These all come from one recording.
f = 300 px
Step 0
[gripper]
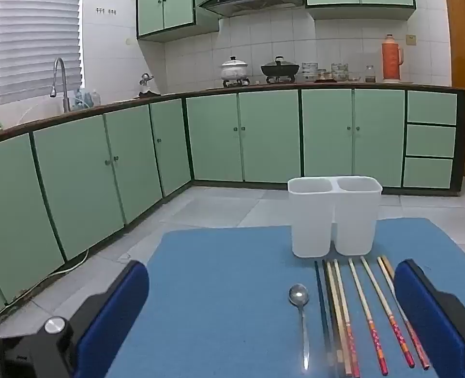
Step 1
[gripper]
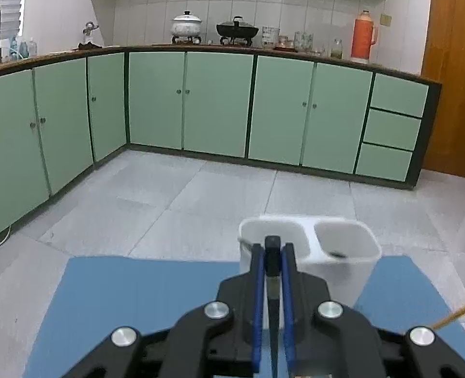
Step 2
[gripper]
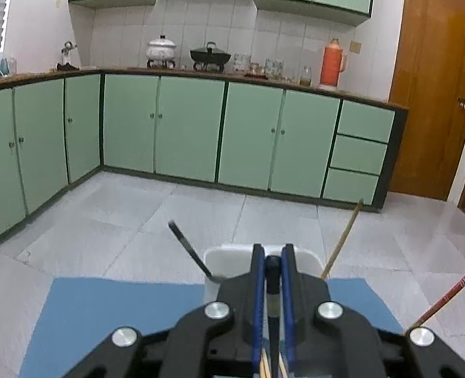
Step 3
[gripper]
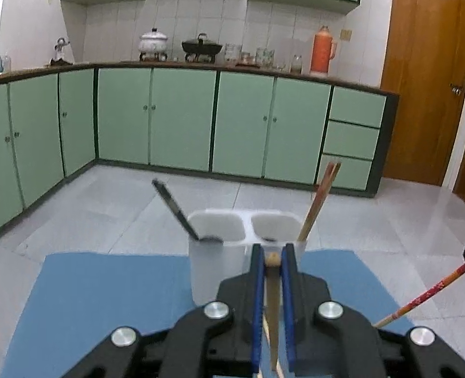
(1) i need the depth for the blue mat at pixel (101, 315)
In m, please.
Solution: approximately 0.36 m
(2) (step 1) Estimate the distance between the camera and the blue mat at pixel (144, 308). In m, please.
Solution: approximately 0.36 m
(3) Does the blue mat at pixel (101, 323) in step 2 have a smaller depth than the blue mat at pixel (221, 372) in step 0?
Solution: no
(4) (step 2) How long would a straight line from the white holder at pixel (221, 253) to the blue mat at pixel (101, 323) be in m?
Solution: approximately 0.22 m
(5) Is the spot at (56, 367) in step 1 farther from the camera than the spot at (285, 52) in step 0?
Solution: no
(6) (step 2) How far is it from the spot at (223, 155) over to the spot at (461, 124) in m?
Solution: approximately 2.18 m
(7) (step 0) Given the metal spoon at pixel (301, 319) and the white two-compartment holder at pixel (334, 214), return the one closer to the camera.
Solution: the metal spoon
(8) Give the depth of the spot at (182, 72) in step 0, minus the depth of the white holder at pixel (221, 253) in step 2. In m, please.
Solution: 2.45 m
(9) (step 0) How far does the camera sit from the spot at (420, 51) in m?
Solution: approximately 1.90 m
